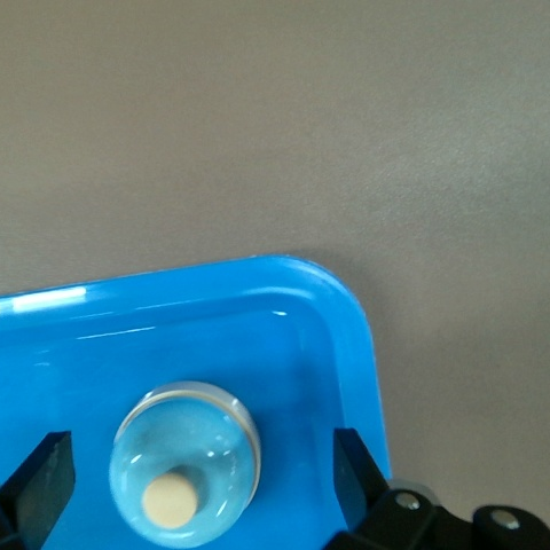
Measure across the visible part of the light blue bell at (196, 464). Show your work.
Real size ~ 5.9 cm
Edges: (110, 464), (258, 464)
Size in the image = 258 - 110 = 148 px
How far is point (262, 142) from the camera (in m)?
0.193
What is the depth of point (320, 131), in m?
0.191
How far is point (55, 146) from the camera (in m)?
0.201
